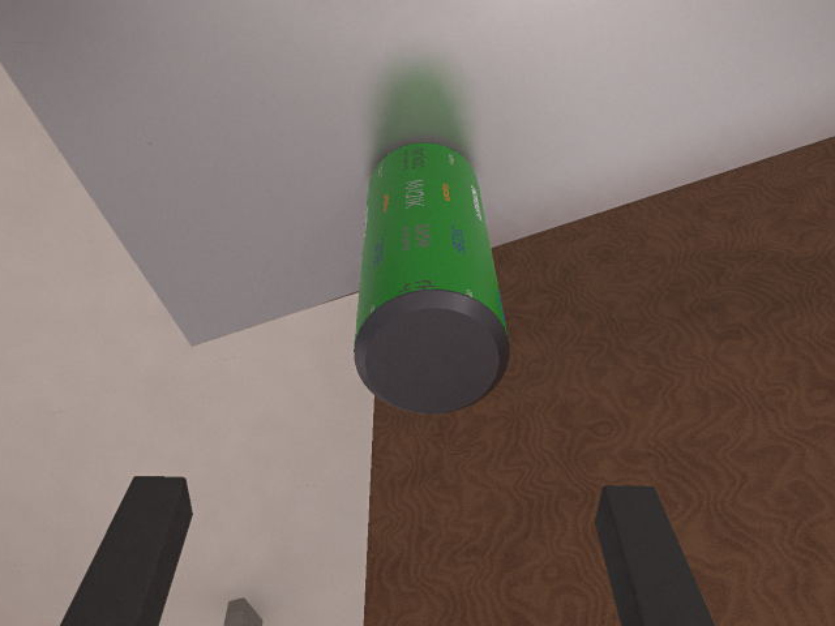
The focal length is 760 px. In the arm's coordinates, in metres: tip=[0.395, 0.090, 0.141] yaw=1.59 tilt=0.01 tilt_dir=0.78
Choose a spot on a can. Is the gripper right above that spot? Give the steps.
Can: at (428, 286)
Where the gripper would land: (399, 89)
Gap right in the image ≈ 0.011 m
Gap up in the image ≈ -0.023 m
Image right, in the arm's axes = (cos(yaw), sin(yaw)) = (cos(1.59), sin(1.59)) = (-0.019, 1.000)
Image up, in the arm's axes = (-sin(yaw), cos(yaw)) = (-1.000, -0.019)
Move = gap right × image right + gap up × image up = 0.011 × (-0.019, 1.000) + (-0.023) × (-1.000, -0.019) = (0.023, 0.011) m
Goal = tip + move = (0.395, 0.090) + (0.023, 0.011) = (0.418, 0.101) m
Length of the move = √(0.023² + 0.011²) = 0.025 m
Lined up (within 0.02 m)? 0.025 ≥ 0.02, so no
